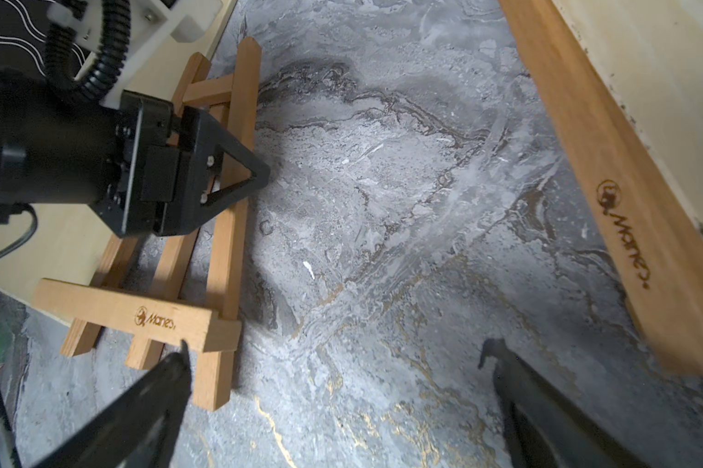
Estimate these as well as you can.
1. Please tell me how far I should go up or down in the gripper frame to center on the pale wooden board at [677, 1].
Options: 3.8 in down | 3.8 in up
3.8 in up
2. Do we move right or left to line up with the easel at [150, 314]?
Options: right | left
left
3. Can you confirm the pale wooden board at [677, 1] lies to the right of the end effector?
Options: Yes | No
Yes
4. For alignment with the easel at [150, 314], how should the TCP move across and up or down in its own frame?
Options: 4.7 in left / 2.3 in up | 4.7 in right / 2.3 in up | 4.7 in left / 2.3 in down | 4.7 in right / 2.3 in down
4.7 in left / 2.3 in down
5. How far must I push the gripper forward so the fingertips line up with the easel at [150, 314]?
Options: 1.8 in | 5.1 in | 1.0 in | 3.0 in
3.0 in
